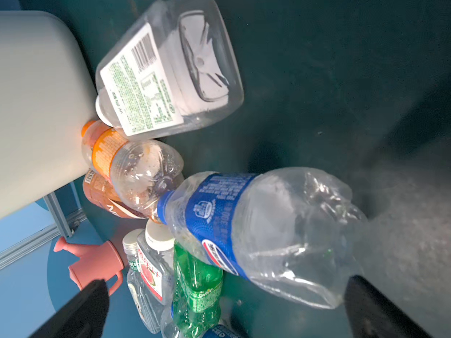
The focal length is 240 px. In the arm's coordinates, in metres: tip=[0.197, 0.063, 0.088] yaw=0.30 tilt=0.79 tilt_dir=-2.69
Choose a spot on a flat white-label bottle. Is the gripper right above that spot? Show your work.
Flat white-label bottle: pixel (165, 75)
Where the gripper would land: (311, 188)
Offset right in the image ≈ -0.074 m
Offset up in the image ≈ 0.055 m
Image right, in the arm's axes = (cos(yaw), sin(yaw)) = (cos(0.30), sin(0.30)) = (0.955, 0.296)
Image up, in the arm's axes = (-sin(yaw), cos(yaw)) = (-0.296, 0.955)
Move = offset right × image right + offset up × image up = -0.074 × (0.955, 0.296) + 0.055 × (-0.296, 0.955) = (-0.087, 0.031) m
New position = tip + move = (0.197, 0.063) + (-0.087, 0.031) = (0.110, 0.094) m
Length of the move = √((-0.087)² + 0.031²) = 0.092 m
Lined up (within 0.02 m)? 0.092 ≥ 0.02, so no
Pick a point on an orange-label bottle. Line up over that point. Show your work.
Orange-label bottle: pixel (130, 161)
Where the gripper would land: (311, 188)
Offset right in the image ≈ -0.137 m
Offset up in the image ≈ -0.028 m (measured parallel to the ground, though from here the point appears above the landing spot)
Image right, in the arm's axes = (cos(yaw), sin(yaw)) = (cos(0.30), sin(0.30)) = (0.955, 0.296)
Image up, in the arm's axes = (-sin(yaw), cos(yaw)) = (-0.296, 0.955)
Move = offset right × image right + offset up × image up = -0.137 × (0.955, 0.296) + (-0.028) × (-0.296, 0.955) = (-0.123, -0.067) m
New position = tip + move = (0.197, 0.063) + (-0.123, -0.067) = (0.074, -0.004) m
Length of the move = √((-0.123)² + (-0.067)²) = 0.140 m
Lined up before moving (within 0.02 m)? 0.140 ≥ 0.02, so no
